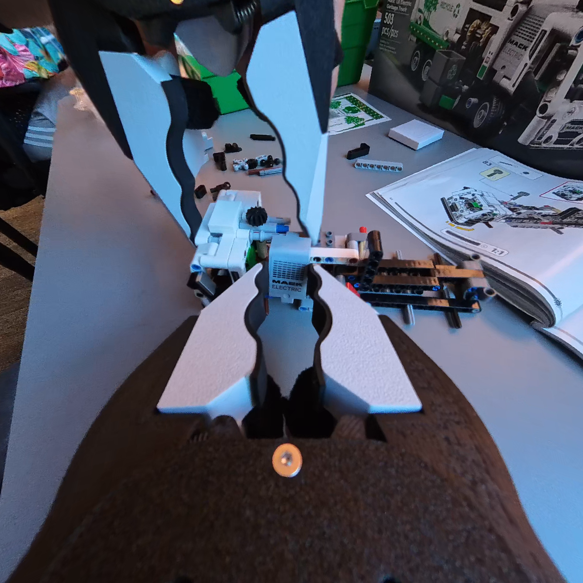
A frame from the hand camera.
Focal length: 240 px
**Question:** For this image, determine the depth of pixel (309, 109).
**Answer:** 10.6 centimeters

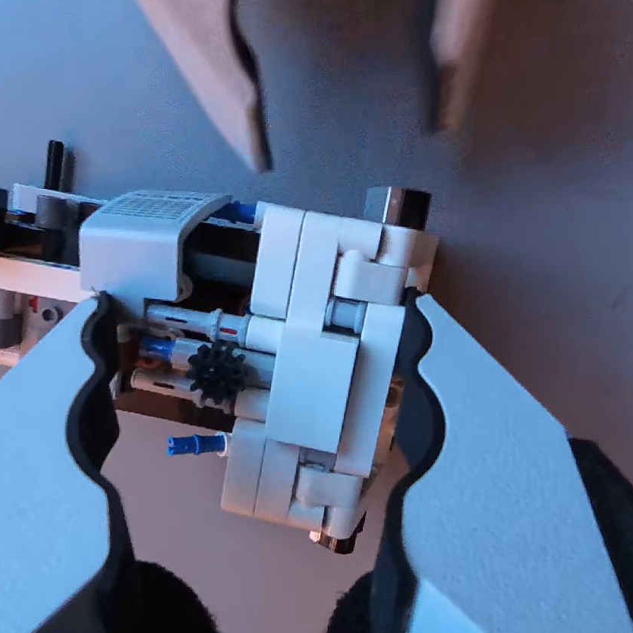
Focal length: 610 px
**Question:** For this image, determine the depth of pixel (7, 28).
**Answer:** 18.5 centimeters

